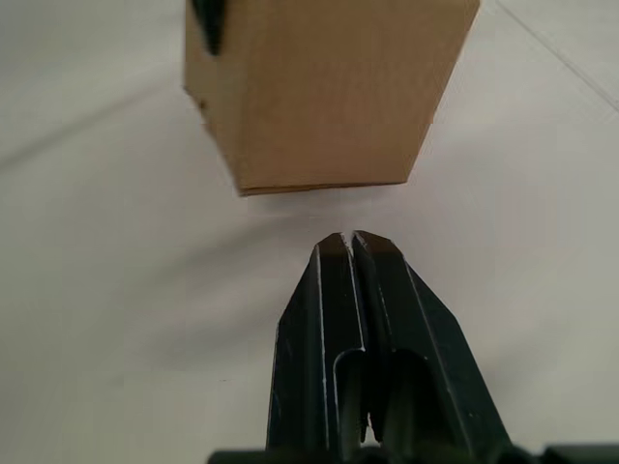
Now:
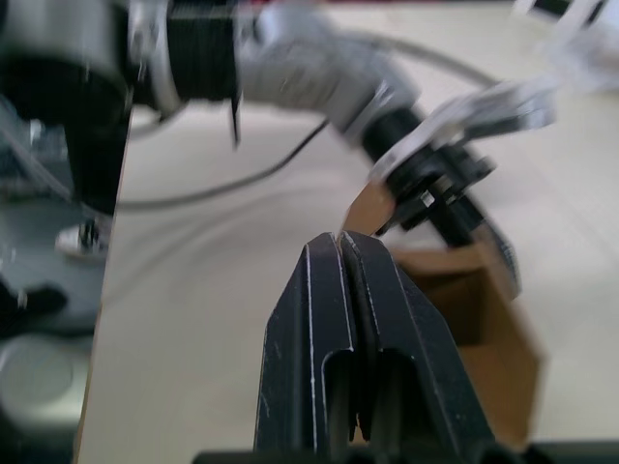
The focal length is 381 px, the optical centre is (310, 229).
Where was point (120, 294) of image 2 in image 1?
out of view
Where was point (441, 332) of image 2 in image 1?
on the gripper
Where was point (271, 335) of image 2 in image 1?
on the gripper
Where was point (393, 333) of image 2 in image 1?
on the gripper
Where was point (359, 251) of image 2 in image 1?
on the gripper
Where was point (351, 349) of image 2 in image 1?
on the gripper
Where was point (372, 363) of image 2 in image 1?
on the gripper
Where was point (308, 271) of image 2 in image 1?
on the gripper
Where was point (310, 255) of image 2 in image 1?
on the gripper
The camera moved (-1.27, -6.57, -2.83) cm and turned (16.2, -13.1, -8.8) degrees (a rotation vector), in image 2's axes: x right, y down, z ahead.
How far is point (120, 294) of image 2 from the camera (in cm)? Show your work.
Same point in image 1: out of view, so can't triangulate
Depth by eye ≈ 25.9 cm
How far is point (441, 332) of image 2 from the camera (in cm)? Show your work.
Same point in image 1: it moves with the camera, so can't triangulate
Depth by eye ≈ 6.3 cm
